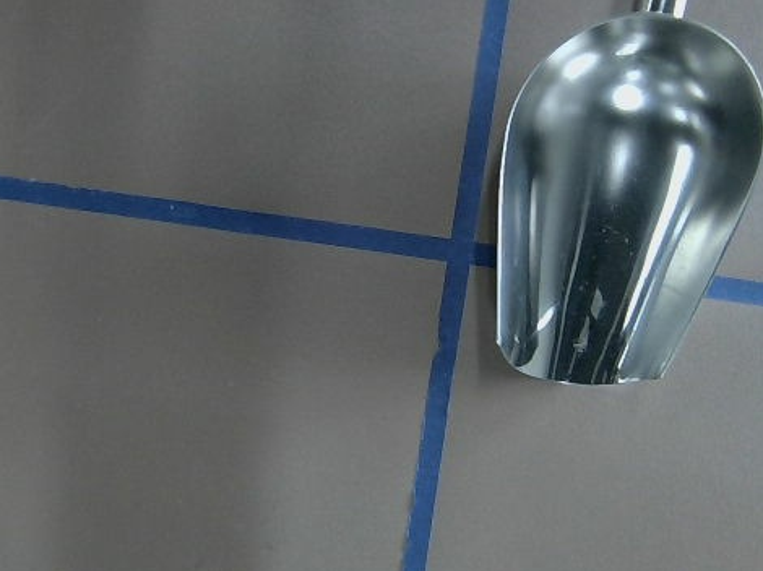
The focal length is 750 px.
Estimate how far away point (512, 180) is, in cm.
29.9
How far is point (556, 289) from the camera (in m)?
0.306
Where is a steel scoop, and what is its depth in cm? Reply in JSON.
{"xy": [629, 203], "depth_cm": 29.2}
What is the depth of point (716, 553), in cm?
32.2
